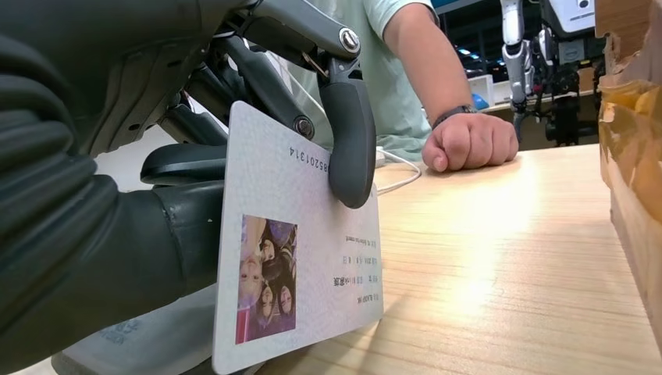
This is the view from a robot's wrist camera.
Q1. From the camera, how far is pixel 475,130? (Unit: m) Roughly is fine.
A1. 0.35 m

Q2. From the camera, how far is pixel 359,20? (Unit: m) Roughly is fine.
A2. 0.66 m

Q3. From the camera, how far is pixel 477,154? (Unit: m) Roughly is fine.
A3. 0.34 m

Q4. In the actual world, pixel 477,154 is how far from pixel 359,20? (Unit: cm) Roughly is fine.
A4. 45 cm

